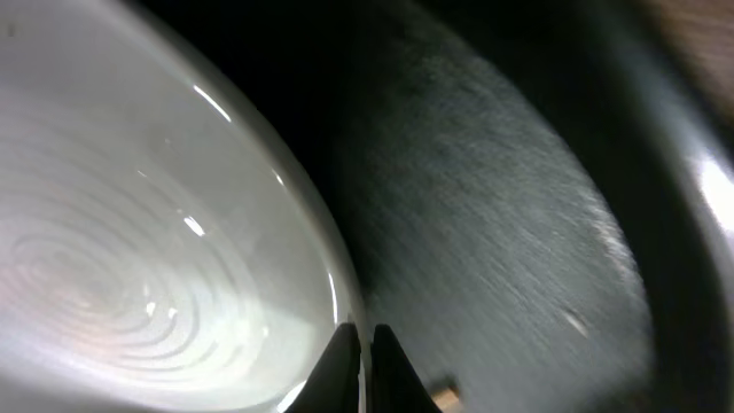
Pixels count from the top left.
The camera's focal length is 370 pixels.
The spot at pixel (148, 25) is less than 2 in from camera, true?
no
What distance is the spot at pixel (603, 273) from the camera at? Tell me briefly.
3.5 in from the camera.
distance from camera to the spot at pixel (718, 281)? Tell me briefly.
3.3 in.
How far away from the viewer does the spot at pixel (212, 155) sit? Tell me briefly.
Somewhere near 3.3 in.
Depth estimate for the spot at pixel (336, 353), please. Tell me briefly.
Estimated at 2.9 in.
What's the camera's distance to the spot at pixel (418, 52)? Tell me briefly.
About 2.7 in.
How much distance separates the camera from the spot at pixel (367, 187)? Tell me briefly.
The spot at pixel (367, 187) sits about 3.3 in away.
